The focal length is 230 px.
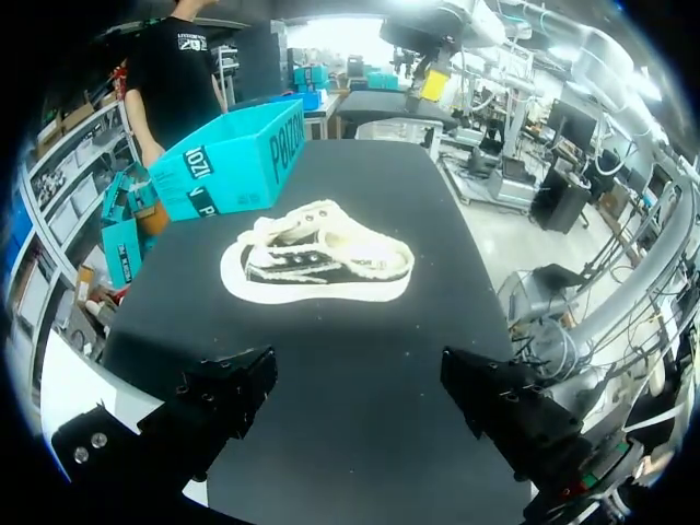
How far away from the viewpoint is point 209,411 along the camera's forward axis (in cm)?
5.0

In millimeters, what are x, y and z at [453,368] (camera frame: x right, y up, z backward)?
(47, -47, -89)

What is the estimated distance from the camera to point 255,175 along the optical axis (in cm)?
31.5

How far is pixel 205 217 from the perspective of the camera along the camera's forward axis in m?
0.359

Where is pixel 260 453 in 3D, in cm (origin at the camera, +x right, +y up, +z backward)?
(-7.6, -16.3, -13.8)

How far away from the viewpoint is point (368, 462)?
5.42 inches

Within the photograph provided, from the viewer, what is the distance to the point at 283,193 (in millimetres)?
389

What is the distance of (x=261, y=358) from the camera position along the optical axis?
89mm

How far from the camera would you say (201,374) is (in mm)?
63

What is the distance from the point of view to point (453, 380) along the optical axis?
0.088 metres

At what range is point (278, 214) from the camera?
1.142 ft

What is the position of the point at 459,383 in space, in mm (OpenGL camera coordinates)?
(48, -52, -83)
